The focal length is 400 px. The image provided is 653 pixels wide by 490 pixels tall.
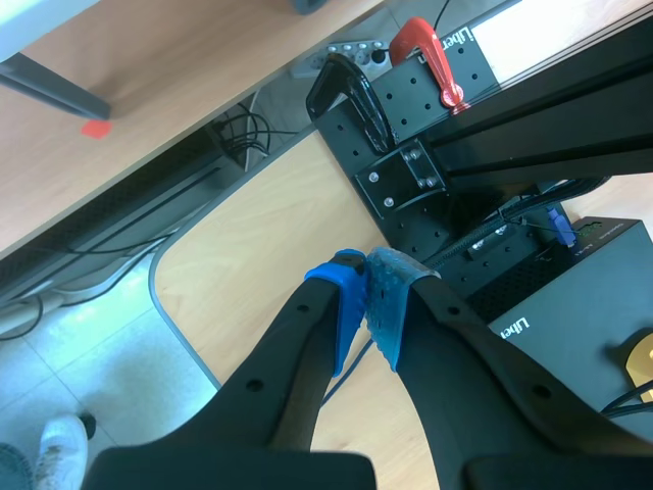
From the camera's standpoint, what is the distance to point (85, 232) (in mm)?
555

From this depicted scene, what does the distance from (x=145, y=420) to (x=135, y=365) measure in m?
0.167

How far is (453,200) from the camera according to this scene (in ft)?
1.351

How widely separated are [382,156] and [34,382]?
1.207 meters

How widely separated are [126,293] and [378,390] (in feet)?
2.945

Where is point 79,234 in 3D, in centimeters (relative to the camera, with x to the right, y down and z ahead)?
(-34.9, -2.6, 55.3)

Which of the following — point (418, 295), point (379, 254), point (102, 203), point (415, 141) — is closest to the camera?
point (418, 295)

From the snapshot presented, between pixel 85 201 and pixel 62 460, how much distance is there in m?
0.856

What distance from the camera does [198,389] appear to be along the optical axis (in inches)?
45.93

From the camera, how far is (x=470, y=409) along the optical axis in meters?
0.077

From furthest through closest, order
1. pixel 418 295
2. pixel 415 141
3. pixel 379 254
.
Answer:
pixel 415 141, pixel 379 254, pixel 418 295

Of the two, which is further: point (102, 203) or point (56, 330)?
point (56, 330)

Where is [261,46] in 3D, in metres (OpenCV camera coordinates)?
(-0.070, -0.212, 0.408)

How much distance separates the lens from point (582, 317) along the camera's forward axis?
1.259 ft

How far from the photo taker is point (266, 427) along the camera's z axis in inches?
2.37

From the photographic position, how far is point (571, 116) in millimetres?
191

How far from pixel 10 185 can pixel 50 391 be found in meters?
0.966

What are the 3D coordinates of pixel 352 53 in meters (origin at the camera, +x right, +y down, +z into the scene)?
(0.061, -0.538, 1.075)

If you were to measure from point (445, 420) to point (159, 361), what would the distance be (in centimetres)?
120.2

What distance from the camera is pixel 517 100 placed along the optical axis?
22.1 centimetres

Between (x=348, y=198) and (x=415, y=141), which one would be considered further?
(x=348, y=198)

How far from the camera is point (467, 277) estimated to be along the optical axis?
0.443m

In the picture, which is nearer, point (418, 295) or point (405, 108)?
point (418, 295)
